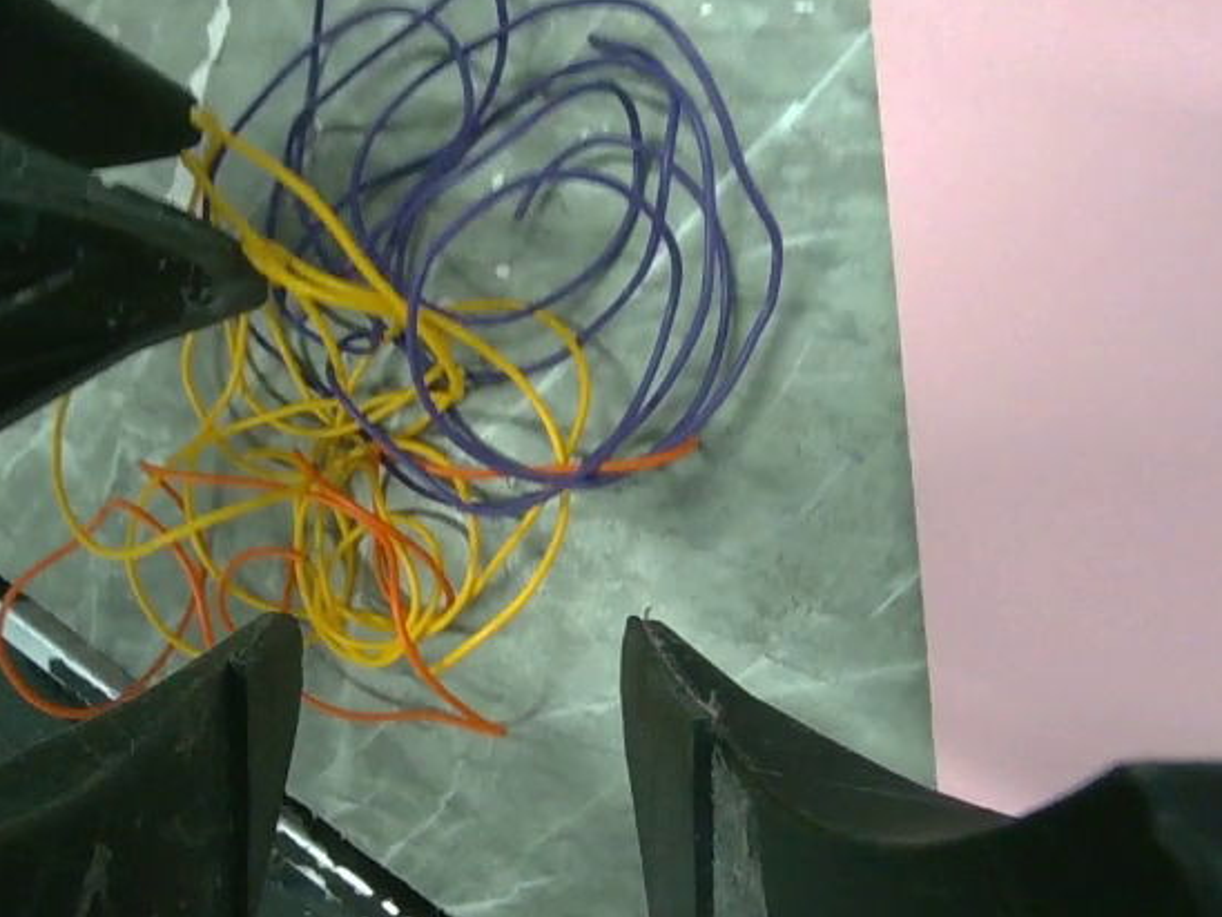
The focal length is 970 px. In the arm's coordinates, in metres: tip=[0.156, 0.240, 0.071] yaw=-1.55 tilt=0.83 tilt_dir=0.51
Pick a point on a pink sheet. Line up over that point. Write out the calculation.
Pink sheet: at (1158, 143)
Going straight down, the gripper lands at: (608, 567)
Error right in the image ≈ 0.091 m
Error up in the image ≈ 0.076 m
Image right, in the arm's axes = (cos(yaw), sin(yaw)) = (cos(-1.55), sin(-1.55)) = (0.021, -1.000)
Image up, in the arm's axes = (-sin(yaw), cos(yaw)) = (1.000, 0.021)
Move = error right * image right + error up * image up = 0.091 * (0.021, -1.000) + 0.076 * (1.000, 0.021) = (0.078, -0.089) m
Target = tip + move = (0.156, 0.240) + (0.078, -0.089) = (0.234, 0.151) m
Length of the move = sqrt(0.078^2 + (-0.089)^2) = 0.118 m
Lined up before the move (within 0.02 m)? 0.118 >= 0.02, so no
